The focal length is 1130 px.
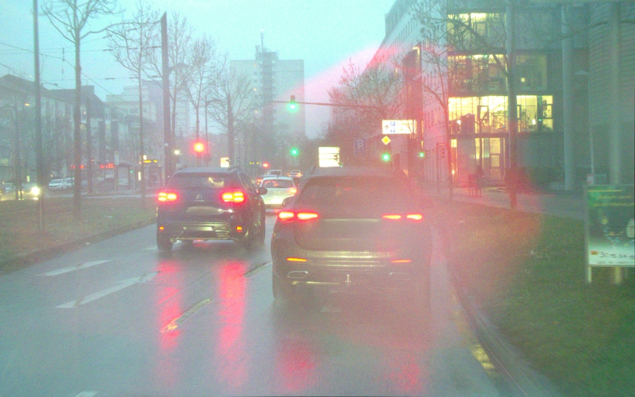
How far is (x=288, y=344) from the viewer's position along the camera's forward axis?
12.3 m

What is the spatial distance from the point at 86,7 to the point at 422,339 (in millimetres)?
20833

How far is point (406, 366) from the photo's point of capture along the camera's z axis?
12206 mm

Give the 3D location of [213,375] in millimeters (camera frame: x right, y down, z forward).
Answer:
(-1090, 1924, 12116)

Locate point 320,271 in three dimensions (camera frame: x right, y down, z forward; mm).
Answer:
(54, 825, 12289)

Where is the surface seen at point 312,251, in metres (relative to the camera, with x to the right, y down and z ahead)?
(-0.03, 0.61, 12.32)

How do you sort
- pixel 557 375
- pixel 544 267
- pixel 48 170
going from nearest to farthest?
1. pixel 557 375
2. pixel 544 267
3. pixel 48 170

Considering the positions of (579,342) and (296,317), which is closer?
(579,342)

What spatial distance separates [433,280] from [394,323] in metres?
0.63

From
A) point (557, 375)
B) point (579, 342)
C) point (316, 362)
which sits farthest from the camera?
point (316, 362)

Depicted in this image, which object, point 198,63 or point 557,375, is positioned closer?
point 557,375

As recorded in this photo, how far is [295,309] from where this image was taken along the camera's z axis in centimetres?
1226

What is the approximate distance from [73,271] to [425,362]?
23.8ft

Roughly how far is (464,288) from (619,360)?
437 cm

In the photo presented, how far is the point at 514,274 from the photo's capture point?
14.3 meters

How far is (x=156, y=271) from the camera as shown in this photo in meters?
21.0

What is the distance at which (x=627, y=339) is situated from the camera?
895 cm

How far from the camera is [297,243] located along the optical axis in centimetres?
1233

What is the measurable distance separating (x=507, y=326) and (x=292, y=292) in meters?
2.86

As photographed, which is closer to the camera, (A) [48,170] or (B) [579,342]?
(B) [579,342]

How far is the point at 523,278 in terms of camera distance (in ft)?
45.6

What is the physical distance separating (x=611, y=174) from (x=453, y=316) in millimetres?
26876

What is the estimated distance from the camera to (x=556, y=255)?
16.4 metres
